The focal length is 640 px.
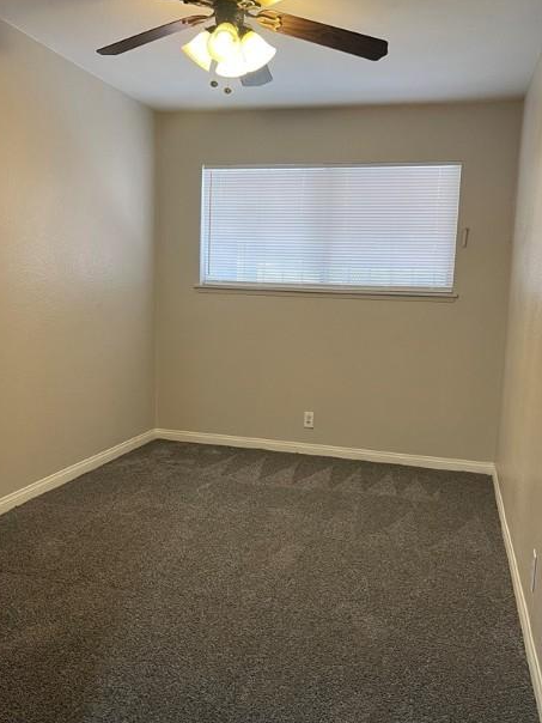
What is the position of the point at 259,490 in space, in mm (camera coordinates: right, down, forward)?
(-74, 789, 3874)

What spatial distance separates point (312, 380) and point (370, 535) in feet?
5.43

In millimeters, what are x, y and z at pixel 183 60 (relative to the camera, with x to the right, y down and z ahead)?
(-483, -1658, 3541)

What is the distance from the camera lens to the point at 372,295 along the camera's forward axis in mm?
4513

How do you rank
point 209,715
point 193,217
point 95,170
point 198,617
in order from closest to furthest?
point 209,715
point 198,617
point 95,170
point 193,217

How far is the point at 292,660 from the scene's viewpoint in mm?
2121

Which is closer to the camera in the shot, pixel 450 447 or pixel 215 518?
pixel 215 518

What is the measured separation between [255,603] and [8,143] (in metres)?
2.55

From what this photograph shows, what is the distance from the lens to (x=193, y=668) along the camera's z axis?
205 cm

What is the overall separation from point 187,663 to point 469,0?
280 centimetres

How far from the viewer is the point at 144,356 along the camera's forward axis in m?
4.81

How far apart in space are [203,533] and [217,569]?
41 centimetres

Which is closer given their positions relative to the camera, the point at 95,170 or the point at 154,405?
the point at 95,170

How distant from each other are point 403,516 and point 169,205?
2.87 meters

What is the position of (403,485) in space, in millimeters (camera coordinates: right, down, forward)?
(852, 797, 4084)

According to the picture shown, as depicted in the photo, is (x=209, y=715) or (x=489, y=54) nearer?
(x=209, y=715)

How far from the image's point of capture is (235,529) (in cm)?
323

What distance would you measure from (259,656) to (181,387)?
3010 millimetres

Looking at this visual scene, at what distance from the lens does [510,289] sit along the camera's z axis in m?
4.15

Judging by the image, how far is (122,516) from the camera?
3.35 metres

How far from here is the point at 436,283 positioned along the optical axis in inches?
175

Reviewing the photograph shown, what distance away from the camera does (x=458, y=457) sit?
448cm

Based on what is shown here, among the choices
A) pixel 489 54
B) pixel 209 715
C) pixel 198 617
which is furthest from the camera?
pixel 489 54
